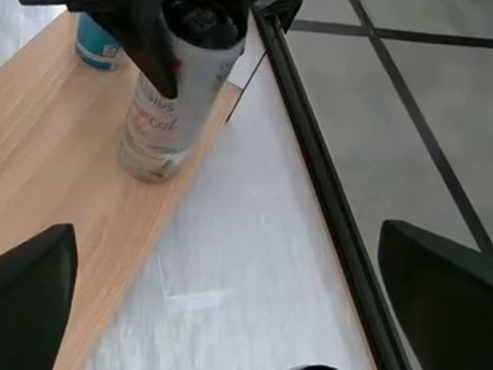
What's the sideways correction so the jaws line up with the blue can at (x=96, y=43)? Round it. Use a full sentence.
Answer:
Measured left/right from the fingertips, the blue can at (x=96, y=43) sits 0.08m to the left.
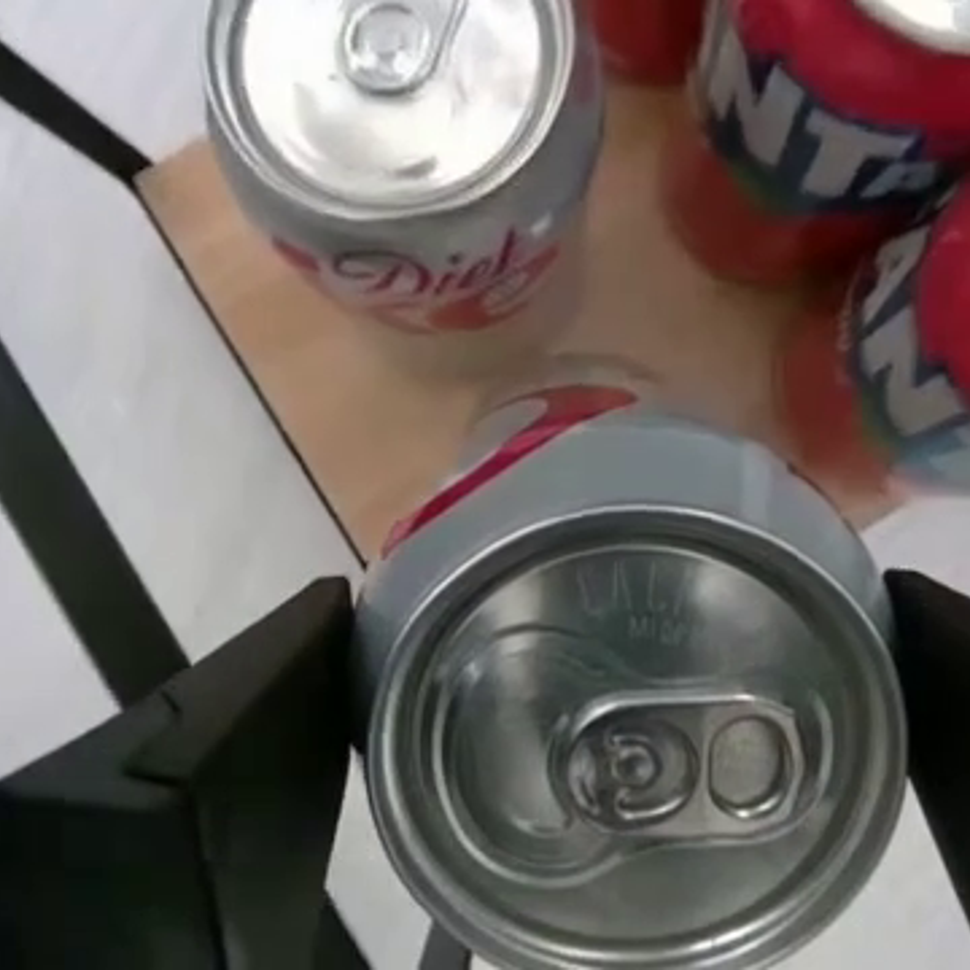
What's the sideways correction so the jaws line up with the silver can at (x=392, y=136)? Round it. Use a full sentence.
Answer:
Measured left/right from the fingertips, the silver can at (x=392, y=136) sits 0.03m to the left.
